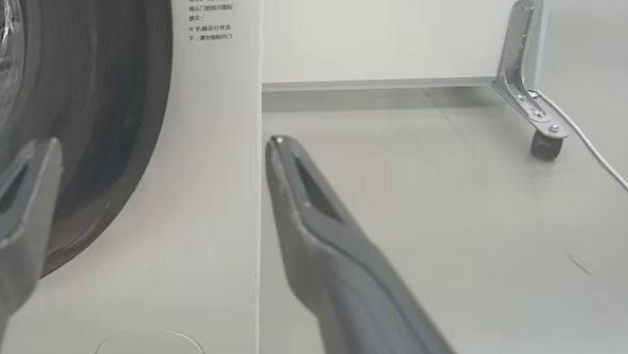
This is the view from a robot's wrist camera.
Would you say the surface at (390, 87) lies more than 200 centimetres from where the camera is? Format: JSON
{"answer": false}
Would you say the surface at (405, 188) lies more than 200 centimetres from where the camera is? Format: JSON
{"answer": false}
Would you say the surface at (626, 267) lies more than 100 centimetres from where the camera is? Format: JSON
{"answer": false}
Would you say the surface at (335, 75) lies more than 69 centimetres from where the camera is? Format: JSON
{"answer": true}
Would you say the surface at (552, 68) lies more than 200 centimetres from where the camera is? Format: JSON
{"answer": false}
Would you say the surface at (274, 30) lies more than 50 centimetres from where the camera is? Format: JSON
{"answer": true}
